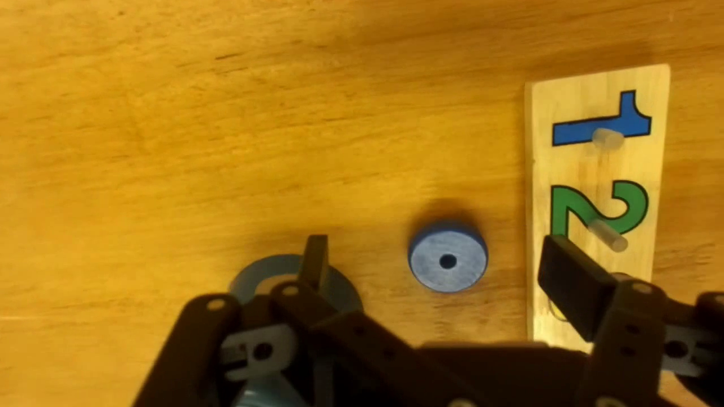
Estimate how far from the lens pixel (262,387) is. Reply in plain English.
Its depth is about 148 mm.
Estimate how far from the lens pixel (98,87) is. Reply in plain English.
Its depth is about 189 mm.
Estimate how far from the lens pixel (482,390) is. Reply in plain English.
Its depth is about 80 mm.
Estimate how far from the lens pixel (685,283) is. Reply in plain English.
Its depth is about 206 mm.
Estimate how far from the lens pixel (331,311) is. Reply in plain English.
Its depth is about 106 mm.
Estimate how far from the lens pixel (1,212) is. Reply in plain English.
Its depth is about 214 mm.
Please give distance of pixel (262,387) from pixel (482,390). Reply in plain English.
Around 95 mm.
